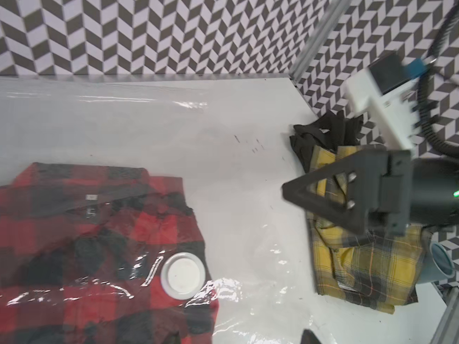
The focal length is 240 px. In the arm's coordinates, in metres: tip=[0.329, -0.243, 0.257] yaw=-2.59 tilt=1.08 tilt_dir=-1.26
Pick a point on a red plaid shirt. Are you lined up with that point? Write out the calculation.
Red plaid shirt: pixel (27, 303)
Spot straight below the gripper: (141, 342)
Gap right in the image ≈ -0.114 m
Gap up in the image ≈ 0.030 m
Image right, in the arm's axes = (cos(yaw), sin(yaw)) = (cos(-2.59), sin(-2.59)) = (-0.852, -0.524)
Image up, in the arm's axes = (-sin(yaw), cos(yaw)) = (0.524, -0.852)
Move = gap right × image right + gap up × image up = -0.114 × (-0.852, -0.524) + 0.030 × (0.524, -0.852) = (0.113, 0.034) m
Goal = tip + move = (0.329, -0.243) + (0.113, 0.034) = (0.442, -0.209) m
Length of the move = √(0.113² + 0.034²) = 0.118 m
Lined up (within 0.02 m)? 0.118 ≥ 0.02, so no
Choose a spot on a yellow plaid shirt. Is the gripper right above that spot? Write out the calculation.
Yellow plaid shirt: pixel (368, 266)
Spot straight below the gripper: (141, 342)
Gap right in the image ≈ 0.382 m
Gap up in the image ≈ 0.115 m
Image right, in the arm's axes = (cos(yaw), sin(yaw)) = (cos(-2.59), sin(-2.59)) = (-0.852, -0.524)
Image up, in the arm's axes = (-sin(yaw), cos(yaw)) = (0.524, -0.852)
Move = gap right × image right + gap up × image up = 0.382 × (-0.852, -0.524) + 0.115 × (0.524, -0.852) = (-0.265, -0.298) m
Goal = tip + move = (0.329, -0.243) + (-0.265, -0.298) = (0.064, -0.541) m
Length of the move = √((-0.265)² + (-0.298)²) = 0.399 m
Lined up (within 0.02 m)? 0.399 ≥ 0.02, so no
